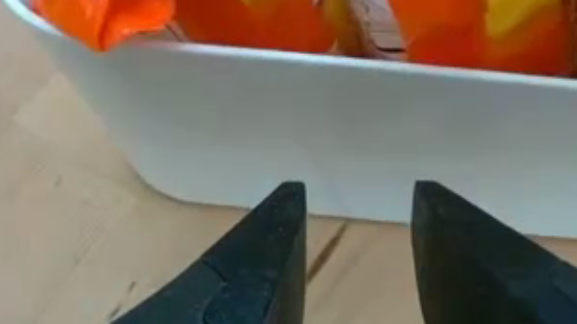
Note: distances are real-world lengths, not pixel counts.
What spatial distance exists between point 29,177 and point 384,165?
10.1 centimetres

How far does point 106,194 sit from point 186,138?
5.1cm

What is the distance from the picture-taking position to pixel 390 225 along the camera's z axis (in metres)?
0.176

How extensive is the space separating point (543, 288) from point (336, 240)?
4.17 inches

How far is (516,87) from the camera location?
10.2 centimetres

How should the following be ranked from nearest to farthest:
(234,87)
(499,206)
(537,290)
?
(537,290), (234,87), (499,206)

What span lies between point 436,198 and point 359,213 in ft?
0.229

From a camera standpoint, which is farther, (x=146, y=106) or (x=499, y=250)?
(x=146, y=106)

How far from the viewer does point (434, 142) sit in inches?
4.87

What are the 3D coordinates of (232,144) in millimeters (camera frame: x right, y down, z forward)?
(-12, -4, 135)

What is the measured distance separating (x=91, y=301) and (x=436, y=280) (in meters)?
0.101

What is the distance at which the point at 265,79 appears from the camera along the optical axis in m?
0.107

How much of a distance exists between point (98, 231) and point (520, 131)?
0.112 m

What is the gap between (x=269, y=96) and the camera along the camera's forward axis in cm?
11.3

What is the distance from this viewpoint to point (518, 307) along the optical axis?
2.60 inches

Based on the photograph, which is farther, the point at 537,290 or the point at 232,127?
the point at 232,127

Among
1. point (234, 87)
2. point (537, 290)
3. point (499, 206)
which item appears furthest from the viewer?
point (499, 206)

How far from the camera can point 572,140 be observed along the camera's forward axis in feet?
0.386

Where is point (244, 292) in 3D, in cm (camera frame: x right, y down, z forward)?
(-0.5, 1.4, 6.8)

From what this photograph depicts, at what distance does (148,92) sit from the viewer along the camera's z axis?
0.387 ft

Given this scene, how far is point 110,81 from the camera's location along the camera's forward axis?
0.117 metres

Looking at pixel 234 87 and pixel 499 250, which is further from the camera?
pixel 234 87

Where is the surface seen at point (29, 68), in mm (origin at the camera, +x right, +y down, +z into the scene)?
(-80, -29, 191)
